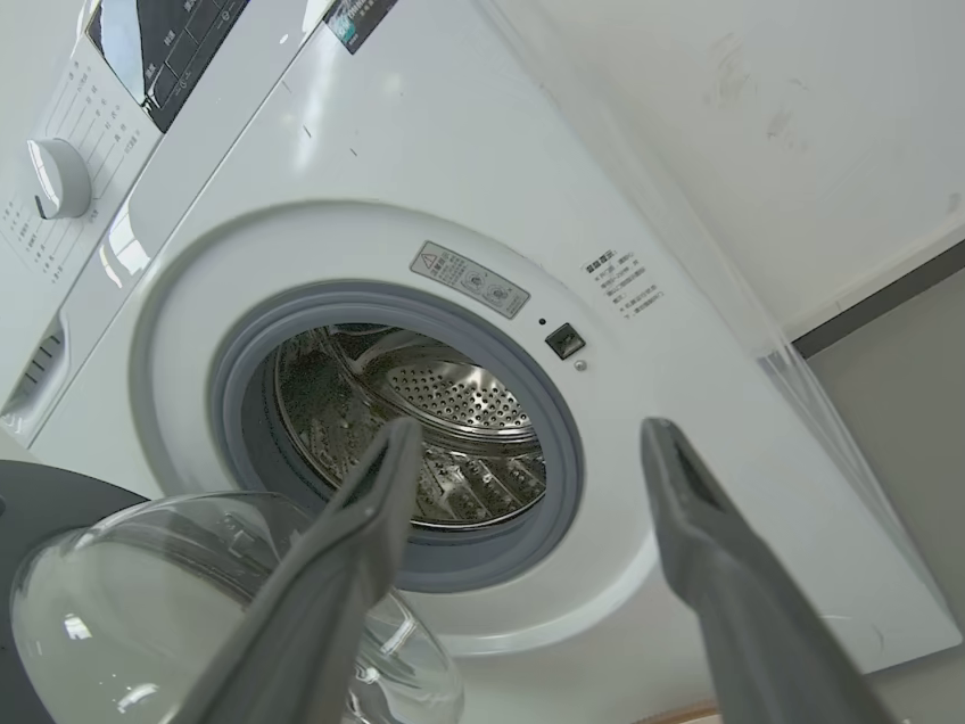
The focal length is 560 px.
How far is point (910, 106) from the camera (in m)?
0.781
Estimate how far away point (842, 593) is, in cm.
49.6
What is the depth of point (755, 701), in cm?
6.8
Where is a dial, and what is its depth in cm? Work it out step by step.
Position in the image: (62, 174)
Edge pixels: (55, 139), (65, 216)
Apparent size = √((65 − 55)² + (216 − 139)²) = 78 px
Actual size ≈ 5.3 cm
Distance from the camera = focal length × actual size ÷ apparent size = 560 × 5.3 ÷ 78 = 38.1 cm
